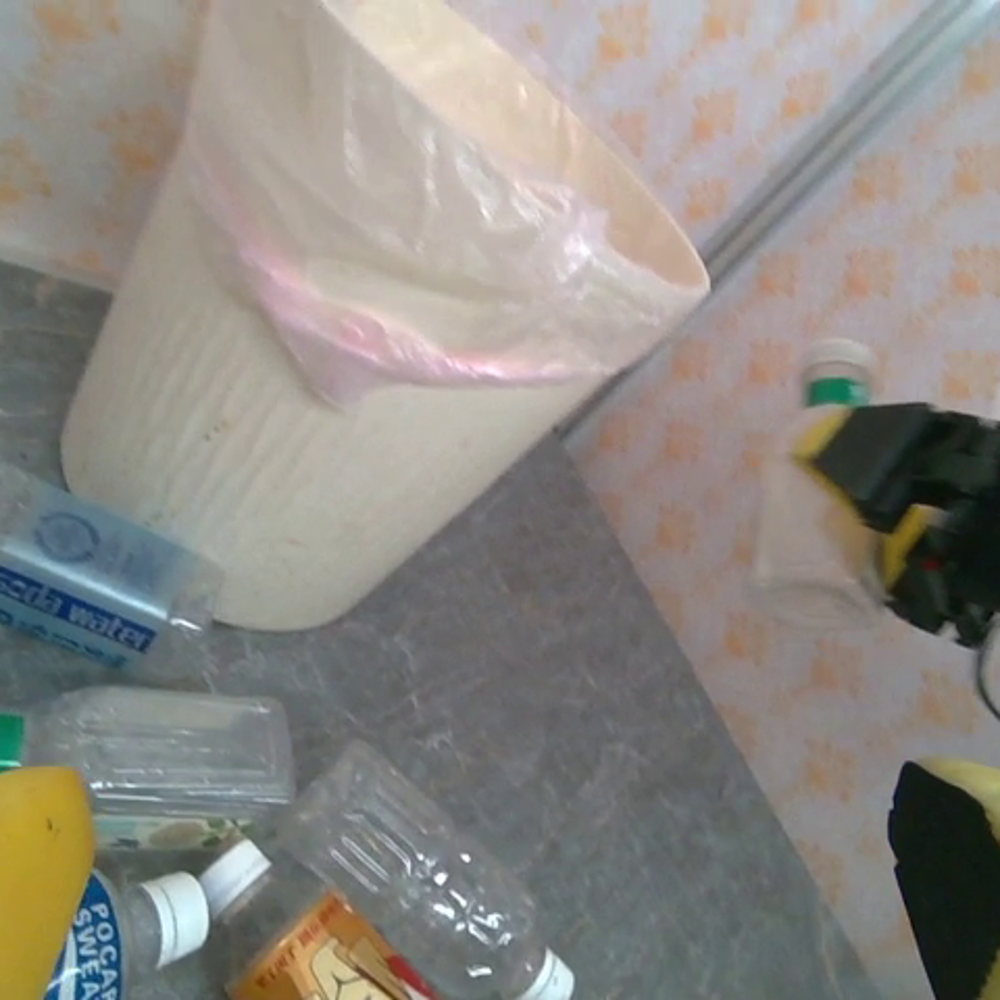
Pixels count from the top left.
Which way to the blue-labelled bottle at (x=7, y=546) from the tool tip, left or right? Answer in JSON. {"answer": "left"}
How far to go forward till I'm level with the blue-labelled bottle at (x=7, y=546) (cm)? Round it. Answer in JSON. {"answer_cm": 24}
